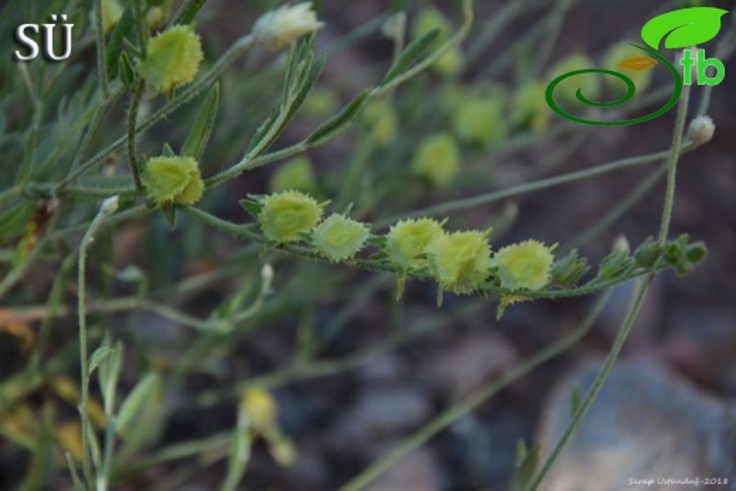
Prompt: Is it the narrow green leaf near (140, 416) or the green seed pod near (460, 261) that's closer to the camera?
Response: green seed pod

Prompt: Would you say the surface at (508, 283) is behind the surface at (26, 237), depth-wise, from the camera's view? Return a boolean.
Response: false

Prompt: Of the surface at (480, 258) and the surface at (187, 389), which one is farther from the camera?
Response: surface at (187, 389)

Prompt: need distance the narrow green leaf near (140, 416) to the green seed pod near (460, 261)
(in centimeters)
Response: 9.7

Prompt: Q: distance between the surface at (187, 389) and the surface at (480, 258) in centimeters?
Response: 14.3

